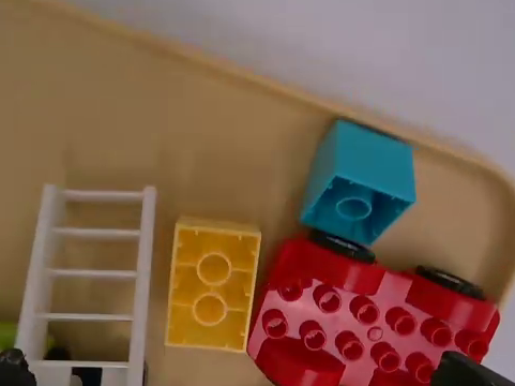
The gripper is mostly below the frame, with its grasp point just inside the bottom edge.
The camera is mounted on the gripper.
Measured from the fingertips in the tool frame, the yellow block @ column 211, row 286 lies 0.7 cm to the left, 2.2 cm down and 6.7 cm forward.
